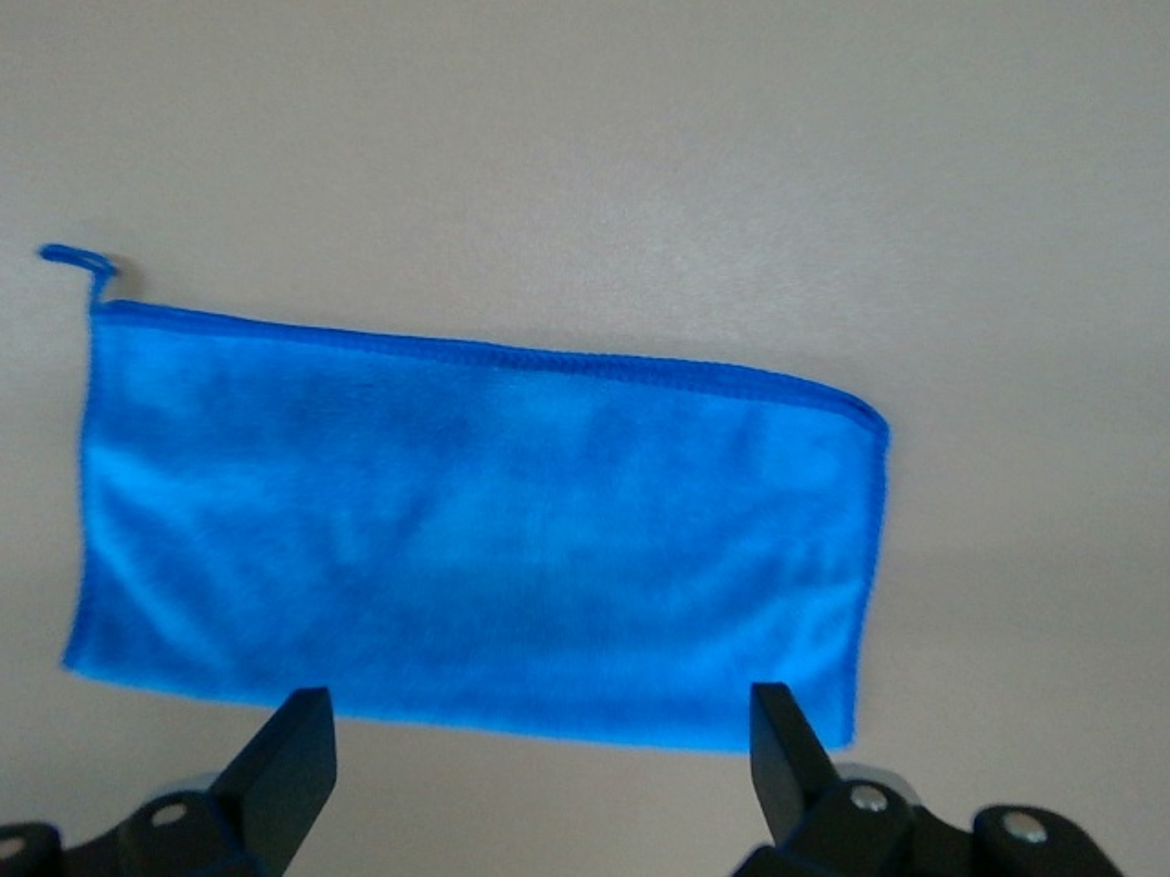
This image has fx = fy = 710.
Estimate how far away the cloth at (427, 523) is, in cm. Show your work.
True size ≈ 30.4 cm
Opposite edges: (81, 463), (865, 600)
Size in the image = √((865 - 81)² + (600 - 463)²) = 796 px
Depth = focal length · true size / size in the image = 710 · 30.4 / 796 = 27.1 cm
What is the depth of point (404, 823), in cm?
29.0
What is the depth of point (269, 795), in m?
0.12
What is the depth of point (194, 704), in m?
0.28
